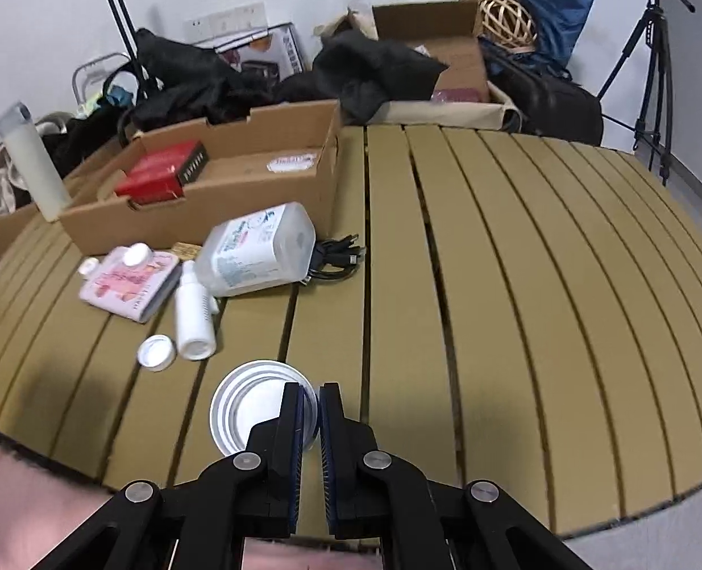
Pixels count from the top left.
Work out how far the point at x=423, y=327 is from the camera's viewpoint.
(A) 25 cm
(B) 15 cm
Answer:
A
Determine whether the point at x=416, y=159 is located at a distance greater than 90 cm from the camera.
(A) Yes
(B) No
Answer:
B
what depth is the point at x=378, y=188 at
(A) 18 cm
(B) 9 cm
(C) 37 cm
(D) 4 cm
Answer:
C
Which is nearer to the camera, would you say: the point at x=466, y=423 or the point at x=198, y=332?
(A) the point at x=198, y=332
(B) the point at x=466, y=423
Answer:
B
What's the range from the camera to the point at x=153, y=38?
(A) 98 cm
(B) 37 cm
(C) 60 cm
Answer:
C
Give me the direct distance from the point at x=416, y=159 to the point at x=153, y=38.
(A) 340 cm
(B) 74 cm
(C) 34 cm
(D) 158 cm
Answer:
B
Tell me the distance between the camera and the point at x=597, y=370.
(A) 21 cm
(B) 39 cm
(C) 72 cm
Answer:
A
